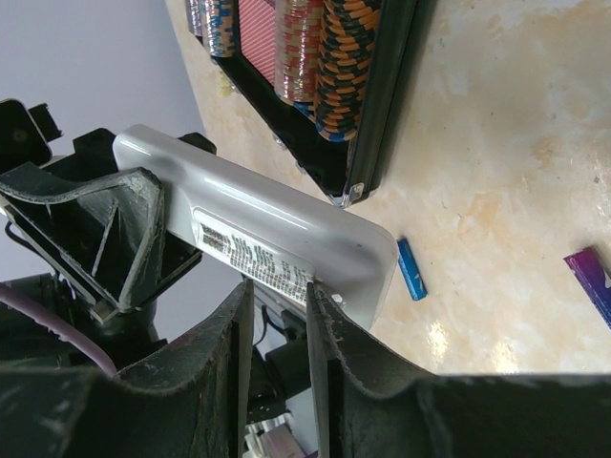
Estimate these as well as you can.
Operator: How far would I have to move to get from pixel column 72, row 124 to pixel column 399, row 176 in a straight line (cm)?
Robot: 57.9 cm
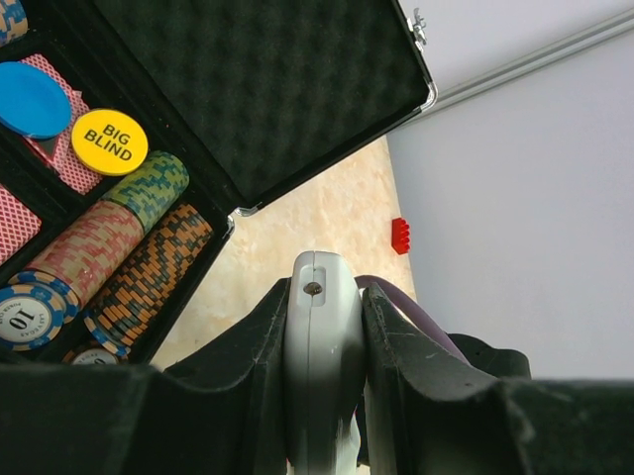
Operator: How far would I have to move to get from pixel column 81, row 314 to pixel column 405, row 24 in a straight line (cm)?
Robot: 31.1 cm
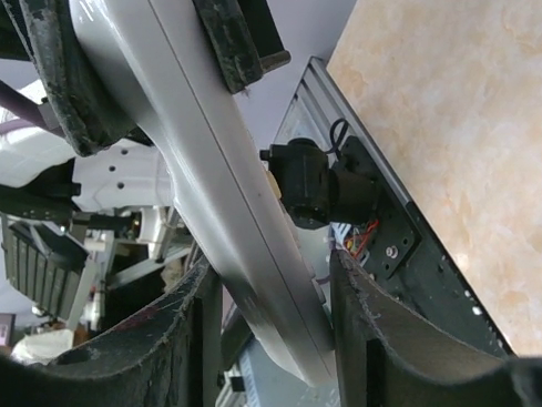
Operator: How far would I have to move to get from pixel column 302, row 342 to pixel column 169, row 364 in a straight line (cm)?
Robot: 5.6 cm
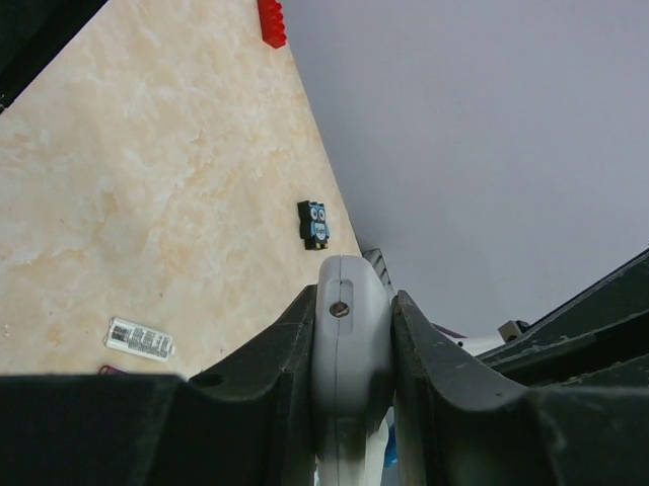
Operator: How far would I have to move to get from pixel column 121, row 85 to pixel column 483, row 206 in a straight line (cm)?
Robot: 56.9 cm
